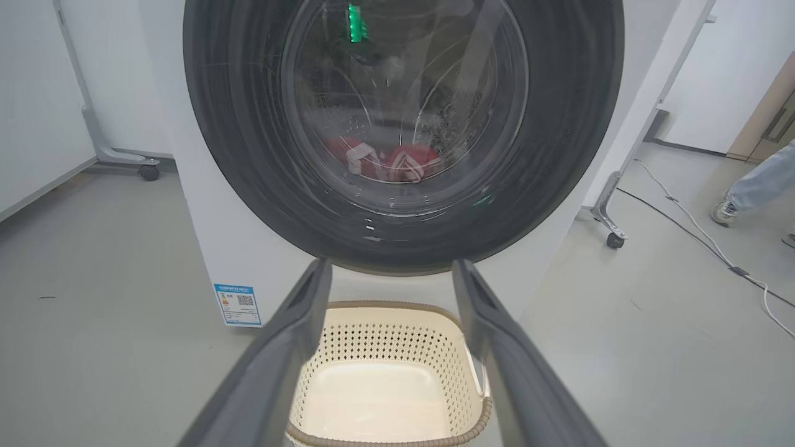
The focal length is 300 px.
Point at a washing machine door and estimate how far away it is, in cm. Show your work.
Pixel: (572, 124)
Edges: (204, 137), (602, 137)
Apparent span = 602 - 204 = 398 px
True span ≈ 45.4 cm
Depth = focal length · true span / apparent span = 300 · 45.4 / 398 = 34.2 cm
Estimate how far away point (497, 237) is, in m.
0.418
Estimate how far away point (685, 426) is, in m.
0.559
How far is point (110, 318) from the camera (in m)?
0.583
